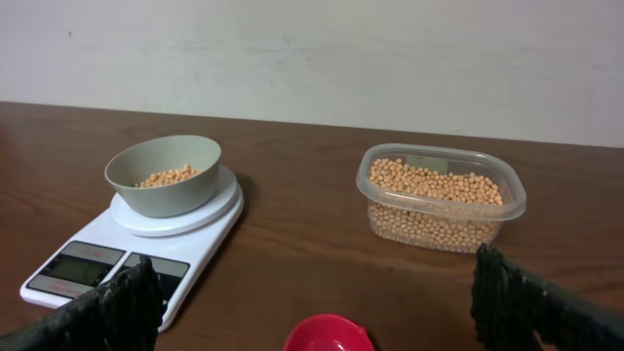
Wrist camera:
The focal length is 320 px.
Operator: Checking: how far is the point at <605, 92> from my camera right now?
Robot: Its depth is about 0.508 m.
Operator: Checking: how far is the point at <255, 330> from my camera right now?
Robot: Its depth is about 0.263 m.
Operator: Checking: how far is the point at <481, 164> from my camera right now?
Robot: Its depth is about 0.358 m.
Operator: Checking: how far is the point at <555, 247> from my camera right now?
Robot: Its depth is about 0.337 m.
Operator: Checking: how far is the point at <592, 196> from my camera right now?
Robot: Its depth is about 0.415 m.
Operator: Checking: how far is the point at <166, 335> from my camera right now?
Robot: Its depth is about 0.260 m.
